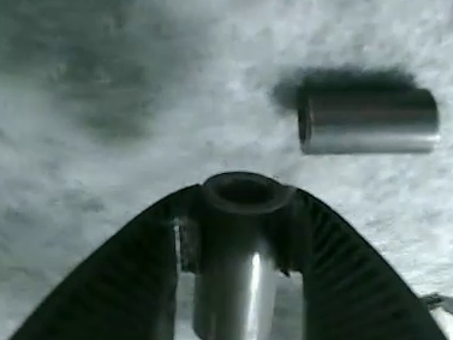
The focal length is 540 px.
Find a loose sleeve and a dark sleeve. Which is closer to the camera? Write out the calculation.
Loose sleeve: pixel (368, 119), depth ≈ 13.4 cm
Dark sleeve: pixel (231, 274), depth ≈ 10.9 cm
Comparison: 10.9 < 13.4
Closer: dark sleeve
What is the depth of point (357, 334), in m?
0.084
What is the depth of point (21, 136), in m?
0.142
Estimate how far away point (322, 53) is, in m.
0.134
